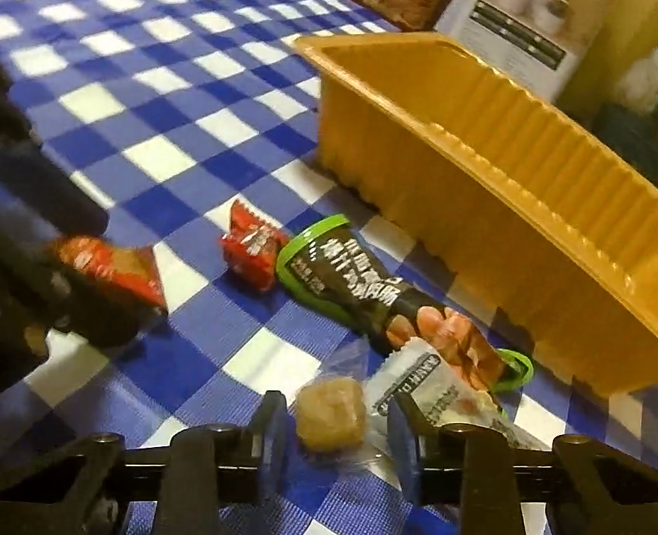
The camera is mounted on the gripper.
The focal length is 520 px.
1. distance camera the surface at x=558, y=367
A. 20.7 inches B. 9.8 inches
B. 9.8 inches
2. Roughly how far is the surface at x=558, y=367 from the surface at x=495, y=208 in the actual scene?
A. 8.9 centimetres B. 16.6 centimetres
A. 8.9 centimetres
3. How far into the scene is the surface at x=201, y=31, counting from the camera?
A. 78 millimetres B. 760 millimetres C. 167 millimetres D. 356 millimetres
D. 356 millimetres
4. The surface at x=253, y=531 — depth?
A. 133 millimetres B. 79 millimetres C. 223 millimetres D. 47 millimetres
A. 133 millimetres
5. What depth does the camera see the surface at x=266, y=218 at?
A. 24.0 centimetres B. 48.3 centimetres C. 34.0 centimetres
A. 24.0 centimetres
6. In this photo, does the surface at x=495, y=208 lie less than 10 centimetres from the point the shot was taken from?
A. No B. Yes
A. No
